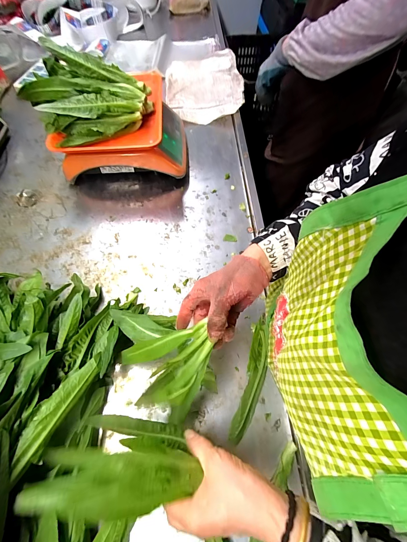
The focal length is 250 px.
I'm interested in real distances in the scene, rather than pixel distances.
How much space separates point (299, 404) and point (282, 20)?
1401mm

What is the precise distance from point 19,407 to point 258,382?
0.330 m

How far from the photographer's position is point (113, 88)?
0.497 m

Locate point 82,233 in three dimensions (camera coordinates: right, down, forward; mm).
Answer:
(-266, -83, 545)

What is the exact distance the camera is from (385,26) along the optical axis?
39.6 cm

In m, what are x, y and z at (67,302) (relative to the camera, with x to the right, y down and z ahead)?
(-0.222, 0.052, 0.406)

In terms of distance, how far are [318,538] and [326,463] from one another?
0.372 ft

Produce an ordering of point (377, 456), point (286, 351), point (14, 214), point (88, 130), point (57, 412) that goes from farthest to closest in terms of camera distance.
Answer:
1. point (14, 214)
2. point (88, 130)
3. point (57, 412)
4. point (286, 351)
5. point (377, 456)

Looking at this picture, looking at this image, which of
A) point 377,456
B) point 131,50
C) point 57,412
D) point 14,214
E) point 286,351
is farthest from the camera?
point 131,50

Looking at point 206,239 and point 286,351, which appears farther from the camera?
point 206,239

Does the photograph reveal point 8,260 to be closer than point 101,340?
No

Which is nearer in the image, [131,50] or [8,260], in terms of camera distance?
[8,260]

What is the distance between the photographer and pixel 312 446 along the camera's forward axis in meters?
0.194

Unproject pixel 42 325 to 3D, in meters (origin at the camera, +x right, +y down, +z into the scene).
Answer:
(-0.240, 0.082, 0.369)

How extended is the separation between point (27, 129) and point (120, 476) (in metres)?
0.858

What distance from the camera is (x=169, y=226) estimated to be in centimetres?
56.1

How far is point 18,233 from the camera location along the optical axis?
53.6cm

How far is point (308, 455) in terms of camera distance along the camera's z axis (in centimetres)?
20.0

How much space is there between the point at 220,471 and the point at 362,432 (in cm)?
17.6

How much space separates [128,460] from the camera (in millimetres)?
238

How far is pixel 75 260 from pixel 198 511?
45.7 cm

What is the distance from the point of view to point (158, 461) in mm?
253

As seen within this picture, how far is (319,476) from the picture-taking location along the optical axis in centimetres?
18.9
